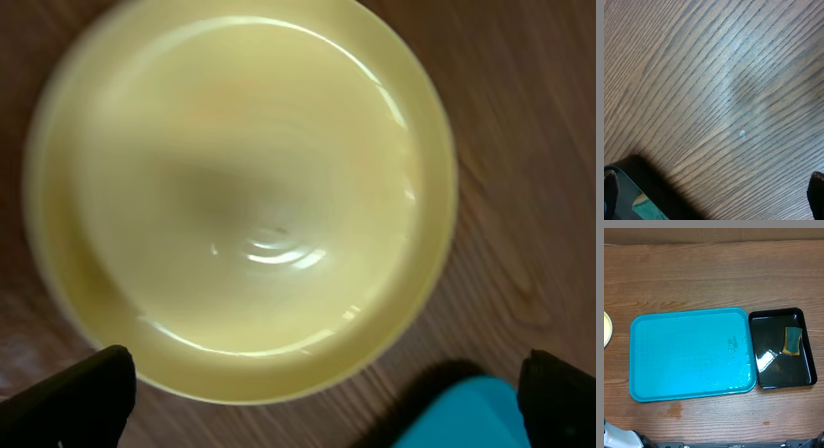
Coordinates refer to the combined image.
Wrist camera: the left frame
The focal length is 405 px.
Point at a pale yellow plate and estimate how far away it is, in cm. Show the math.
Location: (244, 187)
Edge pixels: (24, 202), (456, 202)
Apparent size = 456 - 24 = 432 px
Actual size ≈ 21.3 cm
Depth = focal length * actual size / apparent size = 405 * 21.3 / 432 = 20.0 cm
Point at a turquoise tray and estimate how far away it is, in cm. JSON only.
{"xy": [462, 417], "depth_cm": 26.9}
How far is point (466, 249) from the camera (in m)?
0.259
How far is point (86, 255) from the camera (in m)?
0.175
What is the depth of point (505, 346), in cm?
28.3
